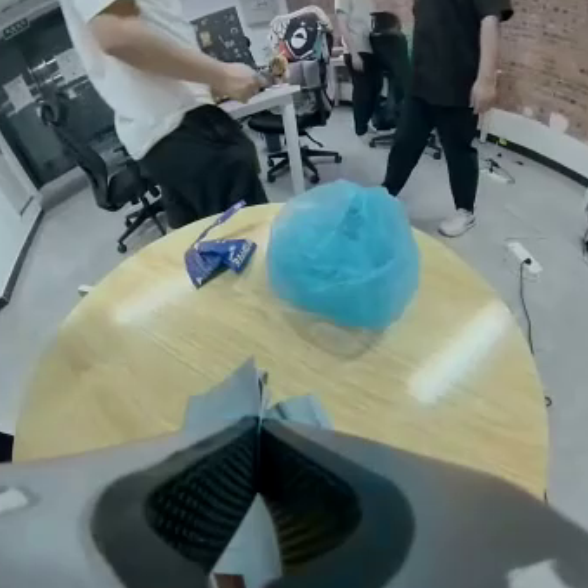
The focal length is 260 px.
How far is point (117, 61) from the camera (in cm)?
44.7
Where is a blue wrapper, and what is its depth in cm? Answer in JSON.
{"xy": [210, 257], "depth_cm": 33.9}
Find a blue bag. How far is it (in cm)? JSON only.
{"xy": [342, 254], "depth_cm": 22.8}
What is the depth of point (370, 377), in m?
0.211
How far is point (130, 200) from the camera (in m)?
1.618
